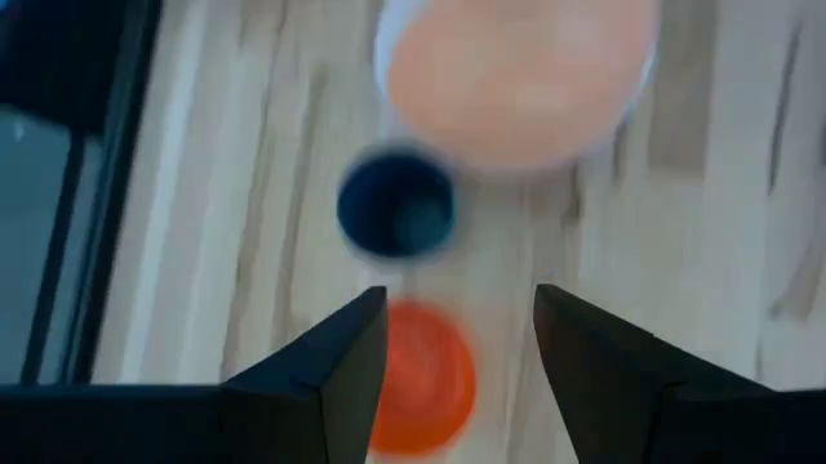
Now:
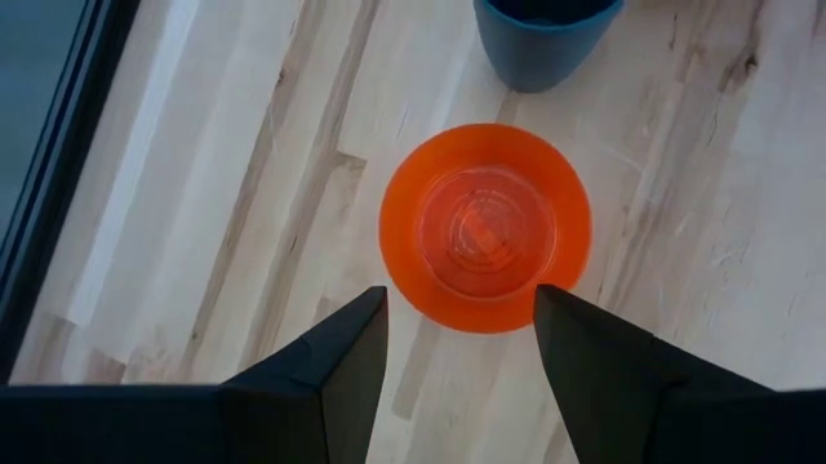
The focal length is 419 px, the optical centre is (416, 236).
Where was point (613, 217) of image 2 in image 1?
[504, 342]
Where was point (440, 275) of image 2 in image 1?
[383, 408]
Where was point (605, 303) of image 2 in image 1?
[511, 410]
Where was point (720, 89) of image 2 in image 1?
[562, 233]
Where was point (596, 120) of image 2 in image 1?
[478, 269]
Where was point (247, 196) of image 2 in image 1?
[227, 366]
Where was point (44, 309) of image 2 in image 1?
out of view
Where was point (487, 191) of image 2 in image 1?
[407, 337]
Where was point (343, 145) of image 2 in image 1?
[295, 315]
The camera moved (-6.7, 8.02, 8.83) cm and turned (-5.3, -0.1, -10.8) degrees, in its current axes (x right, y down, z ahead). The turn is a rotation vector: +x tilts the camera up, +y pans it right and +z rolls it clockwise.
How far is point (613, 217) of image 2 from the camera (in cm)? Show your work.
In image 1: (504, 342)
Lens distortion: small
With the camera's turn undone = (504, 342) rotated by (5.3, 0.1, 10.8) degrees = (486, 316)
Disparity in x = 486 - 613 = -127 px
Pixels from centre = 486 - 416 = 70 px
Depth = (focal length × move right - pixels from centre × move ahead) / disparity = (419 × (-6.7) - 70 × 8.83) / (-127) = (-2807.3 - 618.1) / (-127) = -3425.4 / (-127) = 27.0 cm
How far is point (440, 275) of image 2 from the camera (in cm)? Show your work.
In image 1: (383, 408)
Lens distortion: small
With the camera's turn undone = (383, 408) rotated by (5.3, 0.1, 10.8) degrees = (358, 356)
Disparity in x = 358 - 440 = -82 px
Pixels from centre = 358 - 416 = -58 px
Depth = (focal length × move right - pixels from centre × move ahead) / disparity = (419 × (-6.7) - (-58) × 8.83) / (-82) = (-2807.3 - (-512.14)) / (-82) = -2295.16 / (-82) = 28.0 cm
